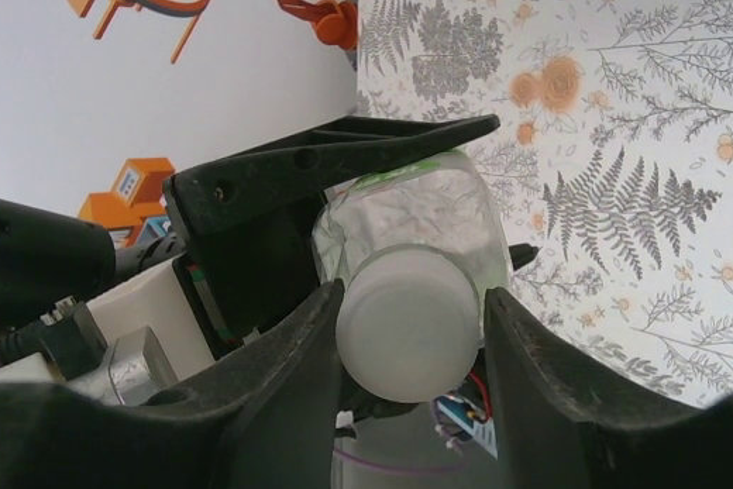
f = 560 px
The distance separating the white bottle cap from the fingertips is 0.8 inches.
